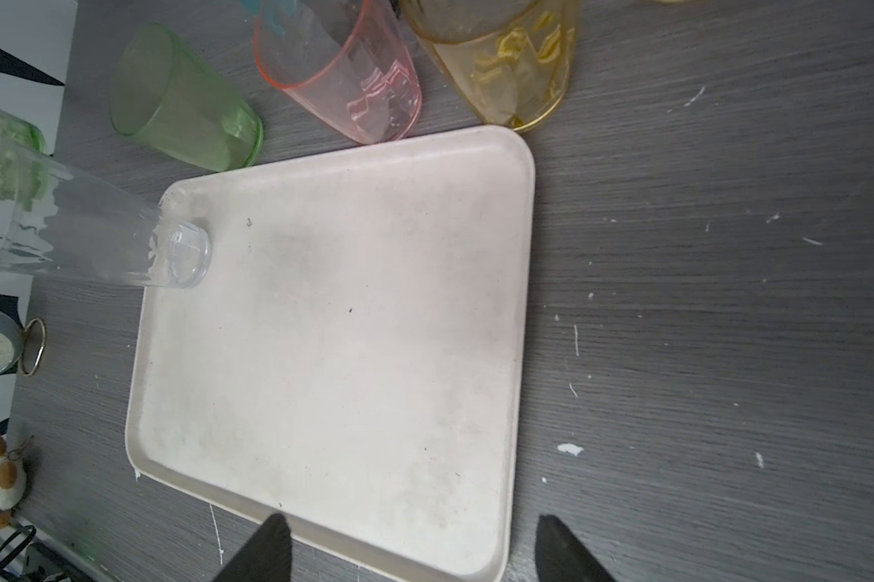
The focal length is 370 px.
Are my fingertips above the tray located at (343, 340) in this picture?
no
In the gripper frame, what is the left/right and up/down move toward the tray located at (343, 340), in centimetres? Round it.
6 to the left; 5 down
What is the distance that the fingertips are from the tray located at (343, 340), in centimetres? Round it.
20
